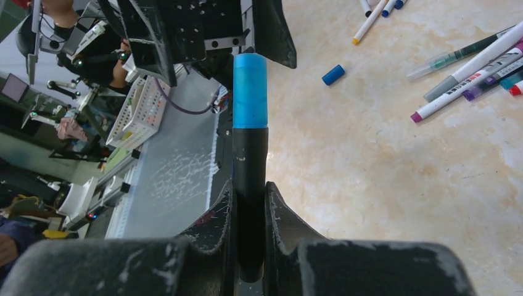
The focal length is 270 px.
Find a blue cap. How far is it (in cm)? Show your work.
Pixel: (249, 72)
Opposite edges: (250, 53), (250, 128)
Apparent span = 128 - 53 = 75 px
Actual span ~ 3.1 cm
Distance from the camera = focal length * actual span / apparent span = 270 * 3.1 / 75 = 11.2 cm
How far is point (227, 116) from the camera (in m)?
0.56
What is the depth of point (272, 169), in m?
0.40
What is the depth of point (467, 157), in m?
0.23
